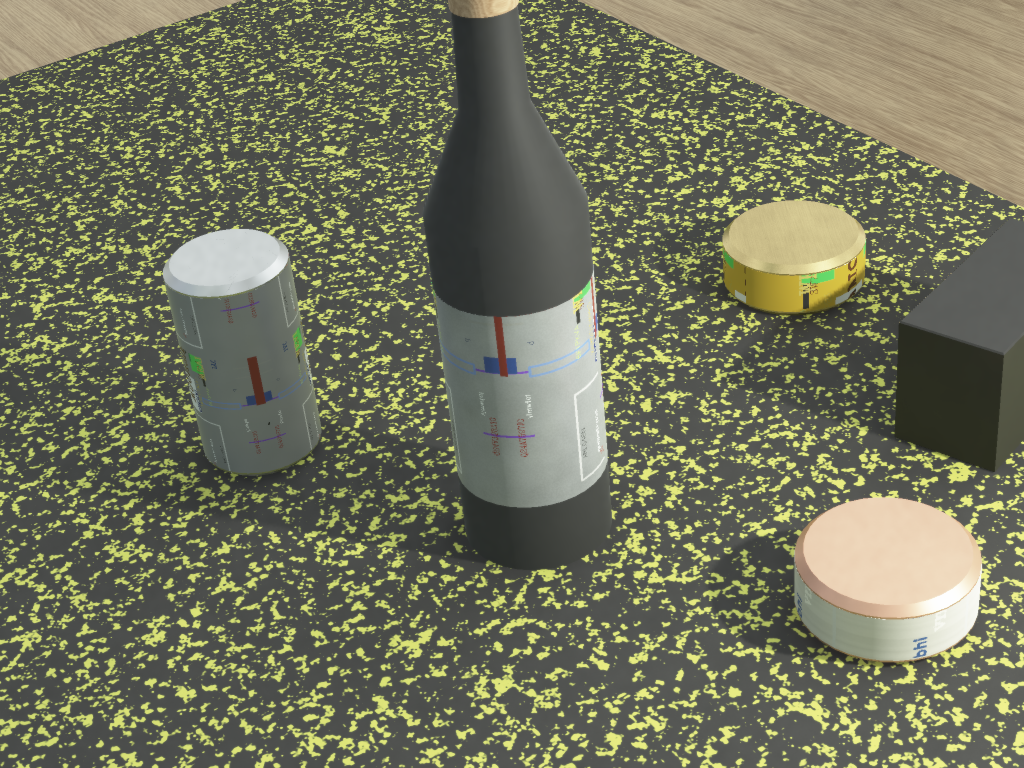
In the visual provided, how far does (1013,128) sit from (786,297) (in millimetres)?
1804

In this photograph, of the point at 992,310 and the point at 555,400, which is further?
the point at 992,310

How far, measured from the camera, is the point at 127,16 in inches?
134.19

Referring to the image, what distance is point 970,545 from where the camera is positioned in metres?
0.82

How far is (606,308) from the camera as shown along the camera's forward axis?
1.08m

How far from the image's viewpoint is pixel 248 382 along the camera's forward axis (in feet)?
3.07

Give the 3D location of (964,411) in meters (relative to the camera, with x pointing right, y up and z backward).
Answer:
(0.231, -0.014, -0.911)

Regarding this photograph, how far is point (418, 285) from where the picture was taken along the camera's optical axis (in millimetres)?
1125

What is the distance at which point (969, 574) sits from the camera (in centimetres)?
80.6

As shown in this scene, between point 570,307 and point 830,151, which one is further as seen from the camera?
point 830,151

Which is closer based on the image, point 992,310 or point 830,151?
point 992,310

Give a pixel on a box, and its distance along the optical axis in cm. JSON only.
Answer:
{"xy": [967, 357], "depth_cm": 89.3}

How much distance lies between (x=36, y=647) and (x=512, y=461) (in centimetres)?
25.2

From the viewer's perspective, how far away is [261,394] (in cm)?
94.2

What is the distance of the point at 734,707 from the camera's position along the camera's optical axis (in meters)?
0.80

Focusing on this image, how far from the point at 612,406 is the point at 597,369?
14.8 cm

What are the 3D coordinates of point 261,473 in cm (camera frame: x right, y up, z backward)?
(-13.6, -4.9, -96.9)

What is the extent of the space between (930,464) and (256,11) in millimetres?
819
